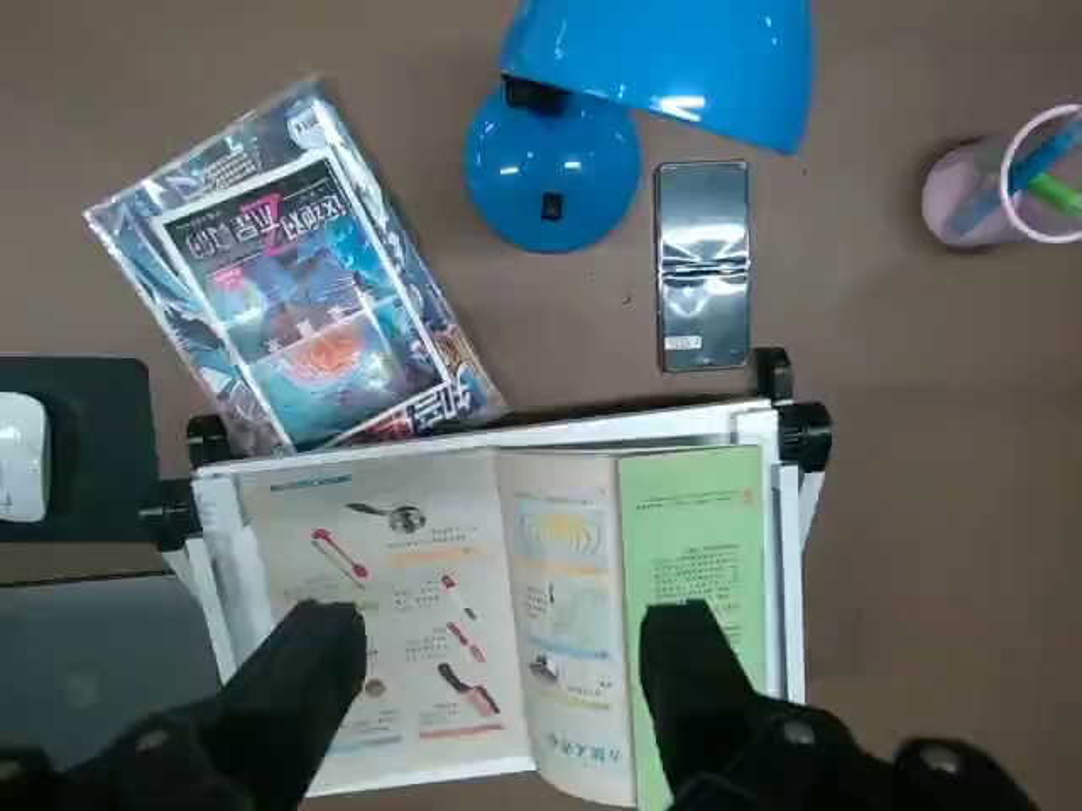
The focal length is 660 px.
From the camera's viewpoint, the closer of the book and the black phone is the book.
The green leaf is at a depth of 16 inches.
The real-world distance between the black phone at (700, 261) and the green leaf at (700, 575) is approximately 10 inches.
The maximum extent of the black phone is roughly 7 inches.
The estimated width of the black phone is 3 inches.
